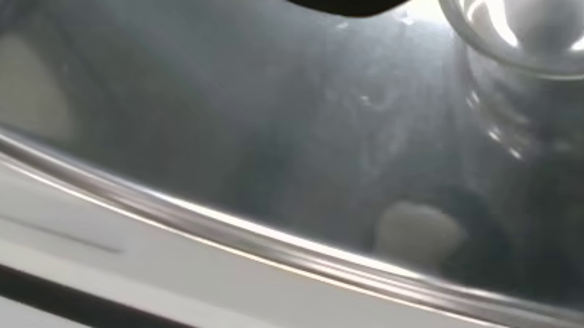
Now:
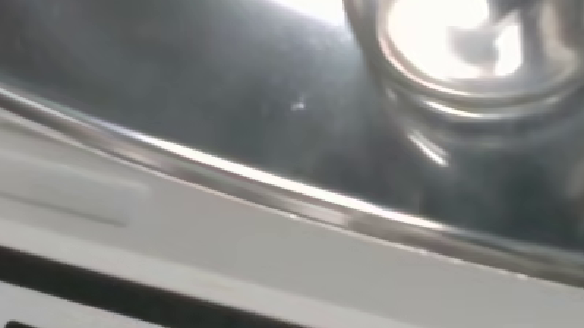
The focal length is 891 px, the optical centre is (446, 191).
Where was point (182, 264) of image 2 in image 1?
[172, 291]
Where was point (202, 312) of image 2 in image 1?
out of view
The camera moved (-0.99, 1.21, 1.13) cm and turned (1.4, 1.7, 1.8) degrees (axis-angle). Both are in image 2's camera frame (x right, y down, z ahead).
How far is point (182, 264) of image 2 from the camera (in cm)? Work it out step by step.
Same point in image 1: (172, 291)
Lens distortion: small
Without the rotation = (172, 291) rotated by (-1.4, -1.7, -1.8) degrees = (146, 323)
Shift in y = 323 − 264 = 59 px
Pixels from centre = 323 − 191 = 132 px
Depth = (focal length × move down − pixels from centre × move ahead) / shift = (891 × 1.21 − 132 × 1.13) / 59 = (1078.11 − 149.16) / 59 = 928.95 / 59 = 15.7 cm
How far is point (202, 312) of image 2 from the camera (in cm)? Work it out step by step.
Same point in image 1: out of view, so can't triangulate
Depth ≈ 15.5 cm
